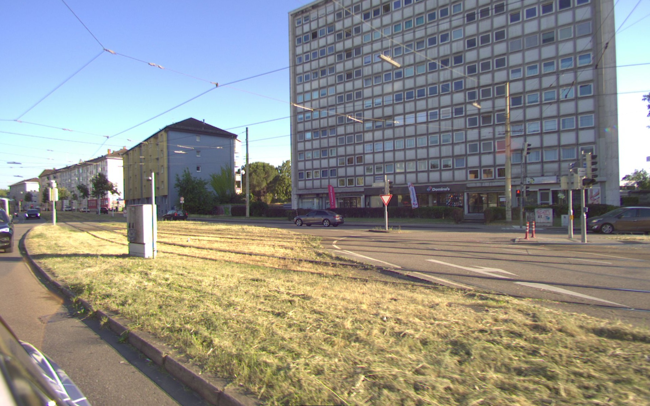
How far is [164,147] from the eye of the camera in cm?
6027

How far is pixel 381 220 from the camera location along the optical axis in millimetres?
35105

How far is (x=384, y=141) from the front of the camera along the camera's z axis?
44.3 meters

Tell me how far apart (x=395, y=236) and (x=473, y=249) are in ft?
22.5

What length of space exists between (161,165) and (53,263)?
2200 inches

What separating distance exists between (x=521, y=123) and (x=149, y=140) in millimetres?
63435

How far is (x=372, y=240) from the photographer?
53.3 ft

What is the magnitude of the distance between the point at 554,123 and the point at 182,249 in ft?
121

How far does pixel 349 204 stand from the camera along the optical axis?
46.9 meters

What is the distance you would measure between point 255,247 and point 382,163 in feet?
108

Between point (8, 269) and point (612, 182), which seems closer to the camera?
point (8, 269)

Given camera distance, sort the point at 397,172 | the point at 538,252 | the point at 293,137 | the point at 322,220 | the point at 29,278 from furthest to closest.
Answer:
1. the point at 293,137
2. the point at 397,172
3. the point at 322,220
4. the point at 538,252
5. the point at 29,278

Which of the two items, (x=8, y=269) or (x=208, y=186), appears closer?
(x=8, y=269)

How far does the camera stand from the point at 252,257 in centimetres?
1114

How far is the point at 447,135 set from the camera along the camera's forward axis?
39975 millimetres

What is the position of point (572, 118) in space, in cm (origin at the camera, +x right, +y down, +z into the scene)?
(2495, -796, 3330)

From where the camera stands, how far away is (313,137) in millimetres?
51264

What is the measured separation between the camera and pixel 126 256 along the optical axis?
11.1 meters

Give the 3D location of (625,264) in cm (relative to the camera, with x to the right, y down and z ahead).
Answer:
(829, 164, 915)

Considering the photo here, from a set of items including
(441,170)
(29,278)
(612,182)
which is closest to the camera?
(29,278)

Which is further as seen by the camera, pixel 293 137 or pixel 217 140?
pixel 217 140

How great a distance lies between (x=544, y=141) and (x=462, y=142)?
7924 mm

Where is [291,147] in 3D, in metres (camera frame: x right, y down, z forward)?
(-4.48, -8.38, 53.84)
